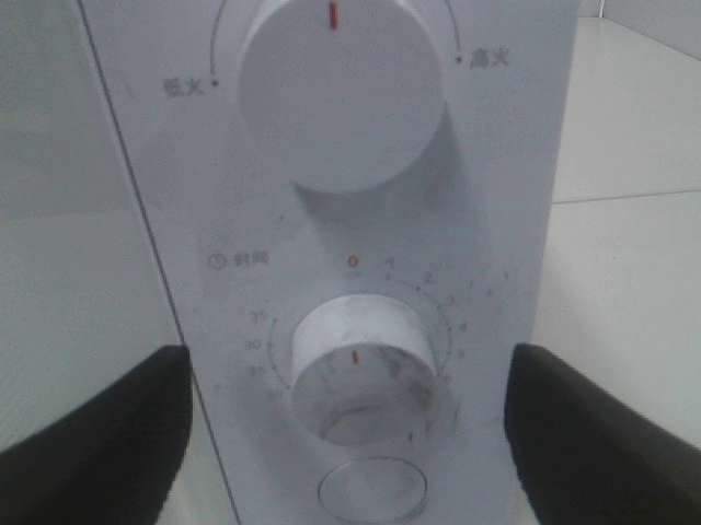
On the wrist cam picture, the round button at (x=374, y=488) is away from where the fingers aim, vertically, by 6.7 centimetres down.
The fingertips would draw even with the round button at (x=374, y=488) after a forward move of 3.7 centimetres.
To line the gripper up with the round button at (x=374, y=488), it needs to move 0.8 centimetres to the right.
